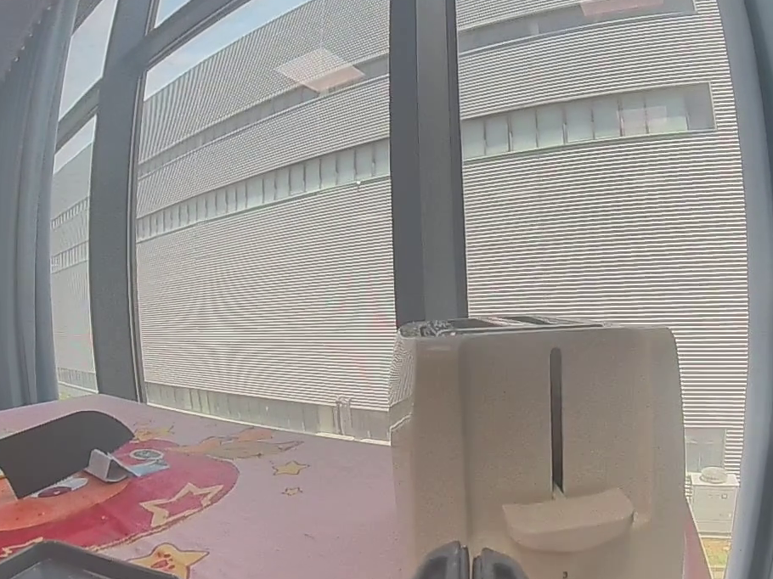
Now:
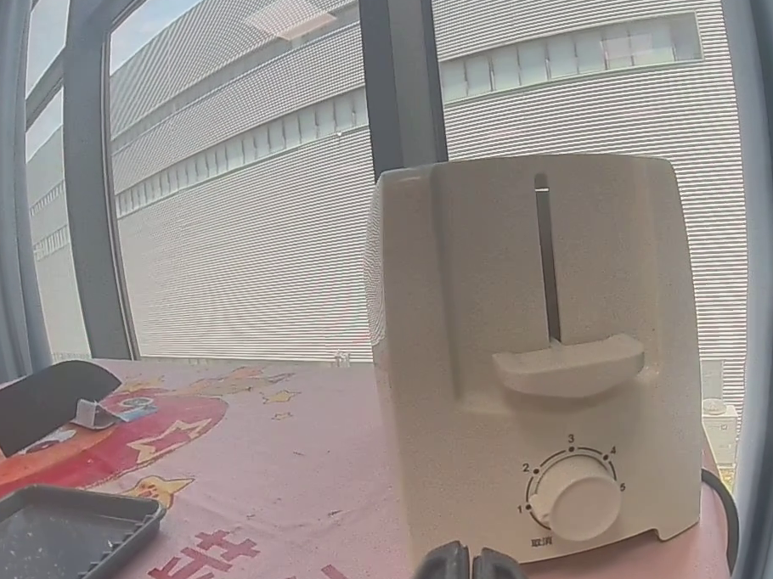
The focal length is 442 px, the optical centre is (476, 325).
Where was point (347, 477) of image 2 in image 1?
[356, 561]
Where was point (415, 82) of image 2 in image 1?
[438, 143]
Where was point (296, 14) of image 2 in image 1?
[326, 66]
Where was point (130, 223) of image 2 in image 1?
[147, 249]
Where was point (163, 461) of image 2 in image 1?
[177, 527]
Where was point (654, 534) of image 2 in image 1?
out of view
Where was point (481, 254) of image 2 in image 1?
[495, 418]
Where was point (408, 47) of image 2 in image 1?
[431, 107]
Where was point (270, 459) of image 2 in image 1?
[281, 533]
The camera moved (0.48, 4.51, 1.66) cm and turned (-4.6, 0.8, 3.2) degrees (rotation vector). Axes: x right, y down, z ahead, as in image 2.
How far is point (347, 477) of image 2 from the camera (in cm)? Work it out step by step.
In image 1: (356, 561)
Lens distortion: too large to triangulate
Estimated depth: about 26.5 cm
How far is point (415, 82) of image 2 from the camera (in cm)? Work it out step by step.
In image 1: (438, 143)
Lens distortion: too large to triangulate
Estimated depth: about 73.4 cm
